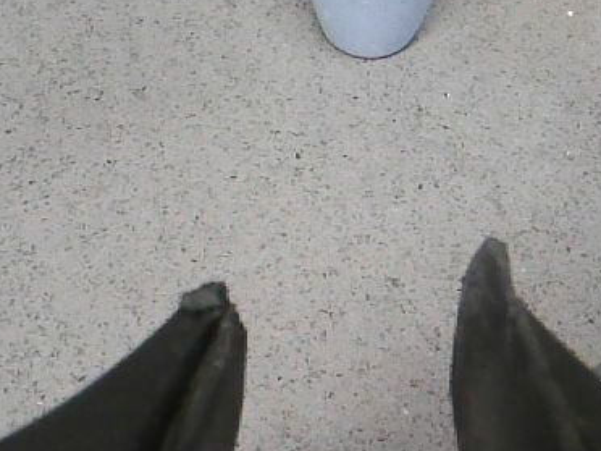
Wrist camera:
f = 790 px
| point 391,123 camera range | 39.9 centimetres |
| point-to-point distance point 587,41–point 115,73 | 25.7 centimetres |
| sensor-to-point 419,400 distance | 33.0 centimetres |
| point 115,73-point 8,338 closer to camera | point 8,338 |
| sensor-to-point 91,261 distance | 36.7 centimetres |
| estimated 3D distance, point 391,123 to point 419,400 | 14.2 centimetres |
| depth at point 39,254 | 37.0 centimetres |
